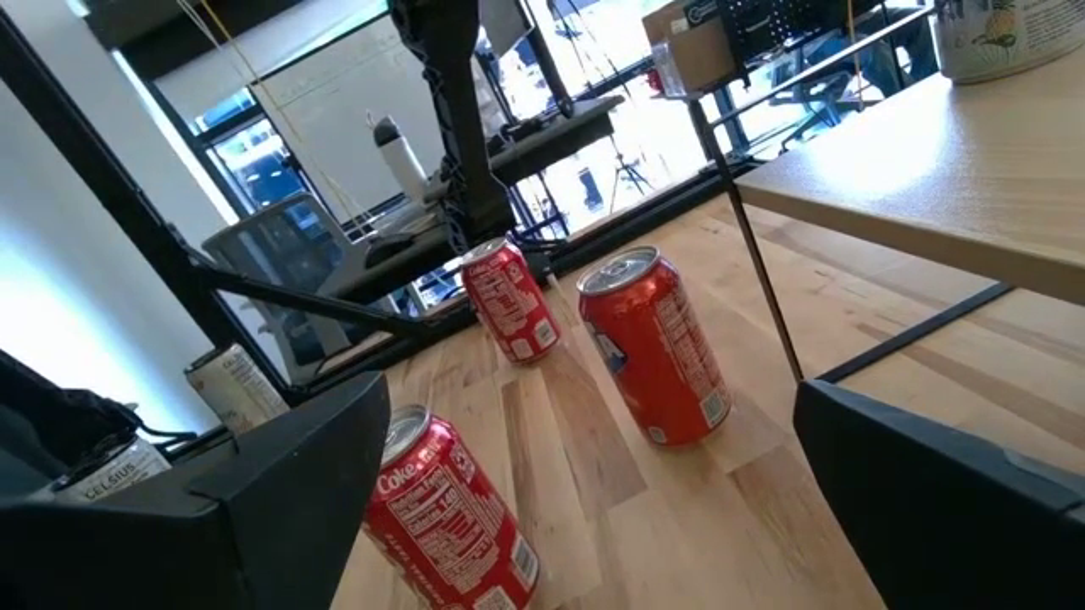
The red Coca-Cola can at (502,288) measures 6.8 centimetres across.
